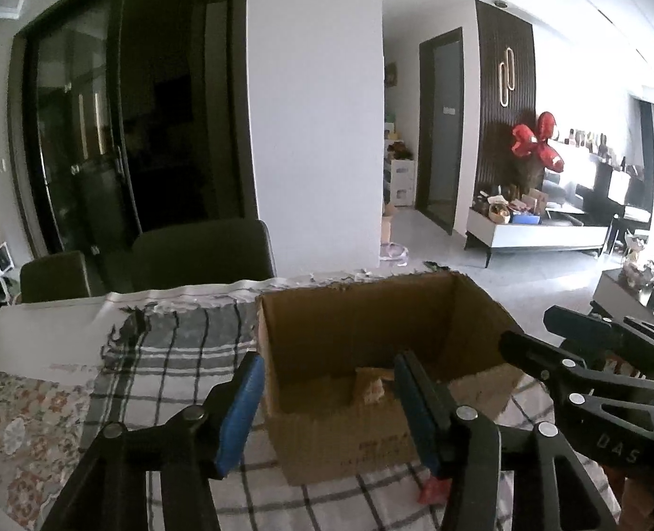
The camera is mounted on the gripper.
The point at (296, 121) vs the point at (361, 314): is the first one nearer the camera? -> No
The point at (183, 162) vs the point at (576, 281): is the first one nearer the camera? -> Yes
The point at (556, 288) vs the point at (128, 264): is the first one nearer the camera? -> No
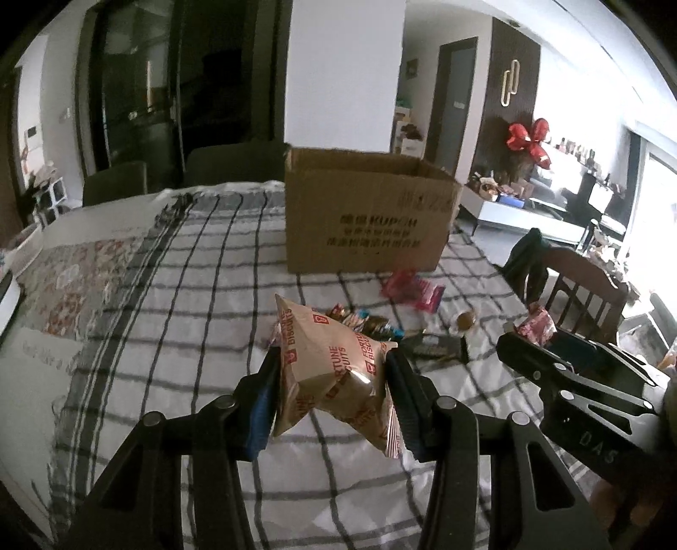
The point at (144, 192) vs the point at (240, 229): is the first one nearer the camera? -> No
The point at (389, 84) vs the point at (527, 268): is the first one nearer the camera? -> No
The point at (348, 94) vs the point at (268, 133): is the first one nearer the camera? -> Yes
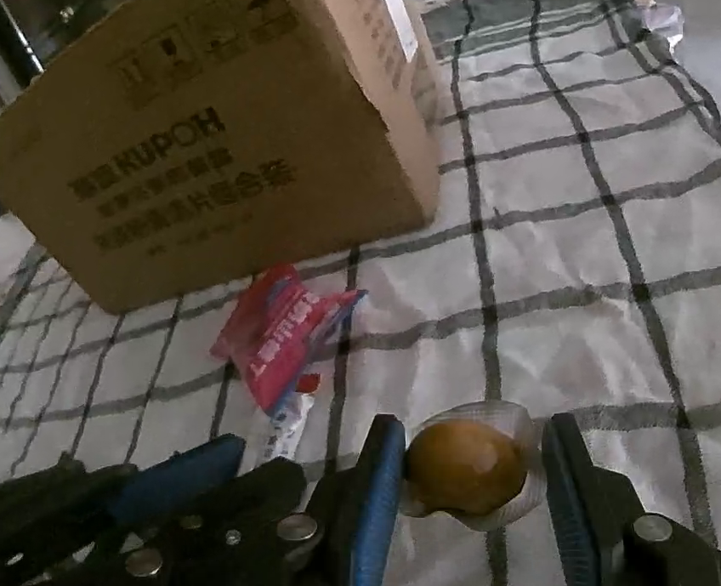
The point at (201, 213) vs the point at (605, 436): is the first one nearer the camera? -> No
The point at (447, 170) vs the point at (415, 535): is the first one nearer the camera? -> No
The point at (111, 62) vs the point at (448, 159): is the first one nearer the camera? -> Yes
